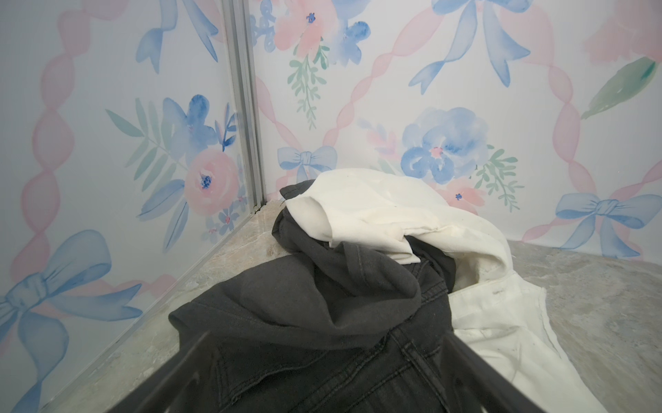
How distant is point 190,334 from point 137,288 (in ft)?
0.50

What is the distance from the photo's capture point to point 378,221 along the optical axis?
27.2 cm

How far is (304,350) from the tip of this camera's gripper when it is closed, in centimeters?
14.4

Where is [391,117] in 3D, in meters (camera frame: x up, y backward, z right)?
(0.170, -0.446, 0.126)

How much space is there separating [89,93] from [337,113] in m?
0.36

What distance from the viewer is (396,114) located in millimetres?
441

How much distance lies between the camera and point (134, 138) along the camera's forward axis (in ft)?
0.98

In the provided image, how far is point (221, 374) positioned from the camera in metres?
0.21

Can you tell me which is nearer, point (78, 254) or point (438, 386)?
point (438, 386)

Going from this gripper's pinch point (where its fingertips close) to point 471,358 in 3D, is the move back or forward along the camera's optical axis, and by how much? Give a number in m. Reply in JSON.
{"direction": "back", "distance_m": 0.019}

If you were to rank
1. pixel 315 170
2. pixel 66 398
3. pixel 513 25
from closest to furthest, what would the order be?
pixel 66 398 < pixel 513 25 < pixel 315 170

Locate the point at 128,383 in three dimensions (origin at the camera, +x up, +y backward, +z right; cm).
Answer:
(-15.7, -22.5, -19.3)

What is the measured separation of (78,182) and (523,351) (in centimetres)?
46.5

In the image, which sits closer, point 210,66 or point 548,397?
point 548,397

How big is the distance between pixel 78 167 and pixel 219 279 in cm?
19.8

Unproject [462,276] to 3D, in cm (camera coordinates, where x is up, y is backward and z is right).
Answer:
(-7.8, -29.6, 17.5)

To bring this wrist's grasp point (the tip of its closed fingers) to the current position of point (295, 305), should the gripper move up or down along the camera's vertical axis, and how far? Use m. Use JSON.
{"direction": "down", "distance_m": 0.026}

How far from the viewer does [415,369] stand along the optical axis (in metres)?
0.20

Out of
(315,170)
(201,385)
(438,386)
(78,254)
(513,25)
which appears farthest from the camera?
(315,170)

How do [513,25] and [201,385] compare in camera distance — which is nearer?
[201,385]

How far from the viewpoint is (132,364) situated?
240mm

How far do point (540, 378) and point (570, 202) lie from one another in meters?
0.39

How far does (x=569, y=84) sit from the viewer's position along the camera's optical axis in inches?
14.20

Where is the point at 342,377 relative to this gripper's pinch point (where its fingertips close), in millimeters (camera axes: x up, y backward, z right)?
(-79, -99, 14)

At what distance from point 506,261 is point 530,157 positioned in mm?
287

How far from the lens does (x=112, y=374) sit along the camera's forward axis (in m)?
0.23

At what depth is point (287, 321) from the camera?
0.702 feet
